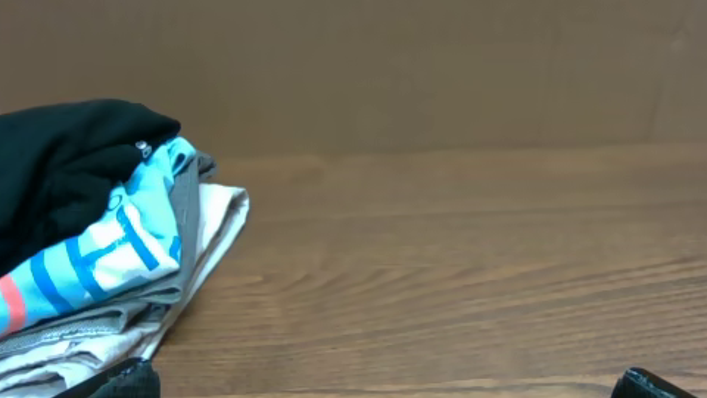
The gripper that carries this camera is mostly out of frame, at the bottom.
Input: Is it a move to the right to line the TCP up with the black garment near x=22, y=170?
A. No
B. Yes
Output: A
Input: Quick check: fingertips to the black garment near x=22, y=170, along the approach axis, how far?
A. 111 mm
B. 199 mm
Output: B
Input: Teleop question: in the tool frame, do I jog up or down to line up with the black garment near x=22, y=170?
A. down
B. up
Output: A
